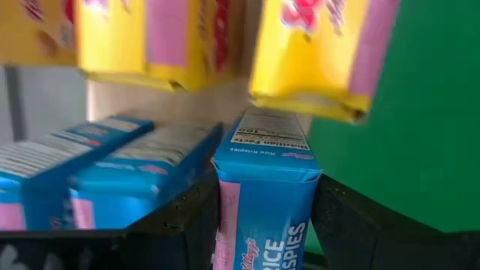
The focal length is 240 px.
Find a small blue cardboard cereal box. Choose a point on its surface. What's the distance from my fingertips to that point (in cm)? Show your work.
Where the fingertips would meet: pixel (264, 179), depth ≈ 11.0 cm
Small blue cardboard cereal box: pixel (264, 158), depth ≈ 9.3 cm
Ahead = object depth - fingertip depth = 9.3 - 11.0 = -1.7 cm
Right of the fingertips ≈ -0.2 cm
Down from the fingertips ≈ -1.1 cm
Total distance = √(ahead² + right² + down²) = √((-1.7)² + (-0.2)² + (-1.1)²) = 2.0 cm
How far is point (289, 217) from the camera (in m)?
0.09
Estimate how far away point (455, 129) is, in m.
0.23
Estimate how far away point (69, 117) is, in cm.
123.7
